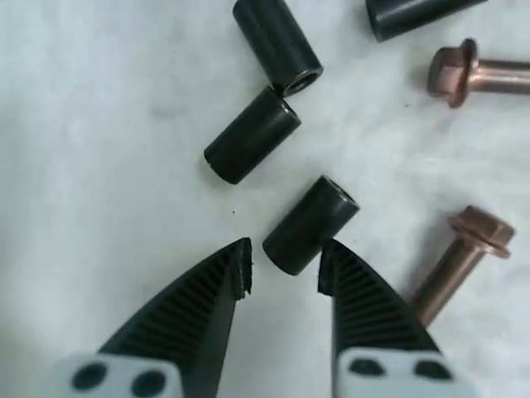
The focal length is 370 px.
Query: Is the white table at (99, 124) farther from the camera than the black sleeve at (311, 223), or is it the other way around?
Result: white table
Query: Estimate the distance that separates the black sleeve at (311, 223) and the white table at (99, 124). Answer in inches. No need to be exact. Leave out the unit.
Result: 4
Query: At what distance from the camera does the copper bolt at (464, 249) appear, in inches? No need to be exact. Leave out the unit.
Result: 5
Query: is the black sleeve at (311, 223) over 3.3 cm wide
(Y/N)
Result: N
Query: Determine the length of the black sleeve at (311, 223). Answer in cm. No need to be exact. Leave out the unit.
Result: 3
